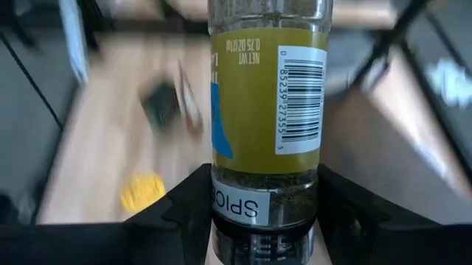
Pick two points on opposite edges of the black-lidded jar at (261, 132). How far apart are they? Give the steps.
Actual size ~ 3.8 cm
Edges: (212, 132), (321, 132)
Apparent size = 321 - 212 = 109 px
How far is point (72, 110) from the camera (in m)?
0.425
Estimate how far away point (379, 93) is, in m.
0.525
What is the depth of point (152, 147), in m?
0.408
